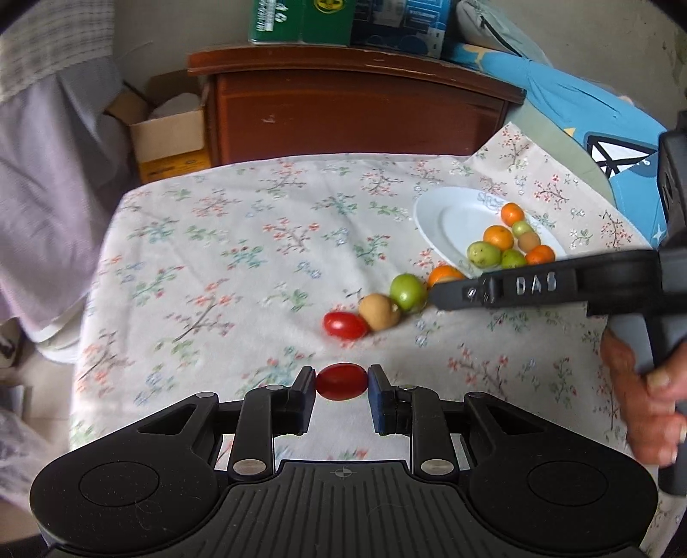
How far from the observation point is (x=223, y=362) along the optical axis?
0.673 ft

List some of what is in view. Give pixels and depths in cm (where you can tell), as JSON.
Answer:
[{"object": "red cherry tomato", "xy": [342, 382], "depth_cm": 14.4}, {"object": "blue cushion", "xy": [601, 123]}, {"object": "brown fruit", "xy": [378, 311], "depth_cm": 22.7}, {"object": "cardboard box", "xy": [168, 128], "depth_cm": 40.2}, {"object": "orange", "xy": [445, 275]}, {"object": "green fruit", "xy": [407, 291], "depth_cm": 24.2}]

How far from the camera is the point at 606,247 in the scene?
318 millimetres

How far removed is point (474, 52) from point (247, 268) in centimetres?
60.3

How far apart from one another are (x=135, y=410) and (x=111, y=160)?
43.0cm

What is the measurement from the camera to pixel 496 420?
0.084 metres

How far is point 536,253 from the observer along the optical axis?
288 millimetres

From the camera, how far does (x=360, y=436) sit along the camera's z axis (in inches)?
7.18

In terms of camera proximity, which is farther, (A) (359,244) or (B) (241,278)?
(A) (359,244)

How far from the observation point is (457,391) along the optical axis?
0.689 feet

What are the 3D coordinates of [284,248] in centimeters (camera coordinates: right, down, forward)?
(-5.6, -4.5, 29.4)

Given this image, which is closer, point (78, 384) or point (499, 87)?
point (78, 384)

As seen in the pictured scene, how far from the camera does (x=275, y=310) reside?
0.799ft

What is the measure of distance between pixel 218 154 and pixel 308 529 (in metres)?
0.424

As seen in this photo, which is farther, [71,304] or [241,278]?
[71,304]

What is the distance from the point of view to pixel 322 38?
0.278 m

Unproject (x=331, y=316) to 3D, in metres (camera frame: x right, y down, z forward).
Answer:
(-0.009, 0.014, 0.229)

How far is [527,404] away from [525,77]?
1.648ft
